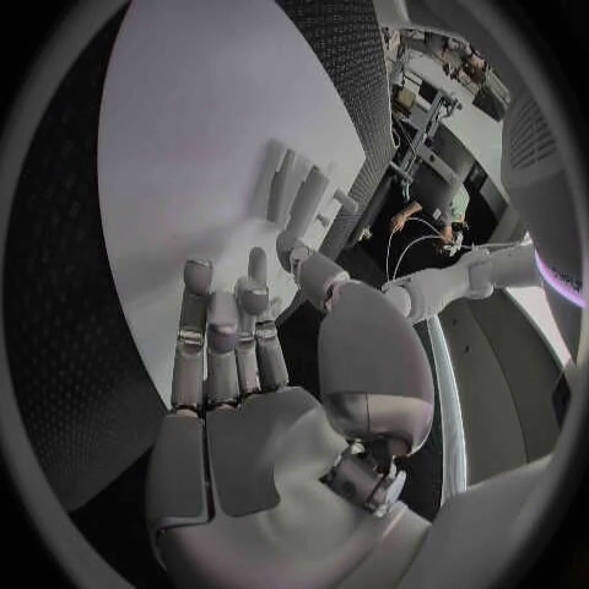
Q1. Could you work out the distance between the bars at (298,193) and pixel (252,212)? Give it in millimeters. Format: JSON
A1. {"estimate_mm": 48}

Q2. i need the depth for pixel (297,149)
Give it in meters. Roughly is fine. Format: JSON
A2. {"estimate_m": 0.13}

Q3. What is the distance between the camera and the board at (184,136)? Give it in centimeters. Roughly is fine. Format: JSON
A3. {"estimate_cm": 6}

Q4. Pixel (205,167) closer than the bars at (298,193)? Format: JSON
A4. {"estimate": true}

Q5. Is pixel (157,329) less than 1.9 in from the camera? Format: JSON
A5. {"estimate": false}

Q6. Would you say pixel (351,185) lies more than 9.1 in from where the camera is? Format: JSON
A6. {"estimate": true}

